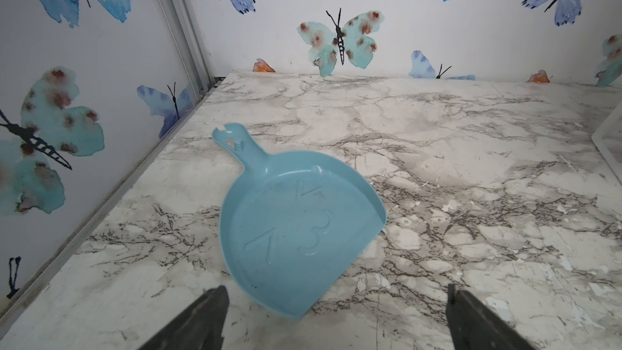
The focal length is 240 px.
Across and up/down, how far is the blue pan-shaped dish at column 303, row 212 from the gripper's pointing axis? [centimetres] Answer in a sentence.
Aligning the claw with the blue pan-shaped dish at column 303, row 212 in the tool frame takes 3 centimetres left and 5 centimetres down.
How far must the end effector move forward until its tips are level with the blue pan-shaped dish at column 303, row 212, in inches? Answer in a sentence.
The forward offset of the blue pan-shaped dish at column 303, row 212 from the gripper's fingertips along the tool axis is 5 inches.
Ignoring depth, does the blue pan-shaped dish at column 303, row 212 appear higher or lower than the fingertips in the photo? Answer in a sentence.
The blue pan-shaped dish at column 303, row 212 is higher in the photo.
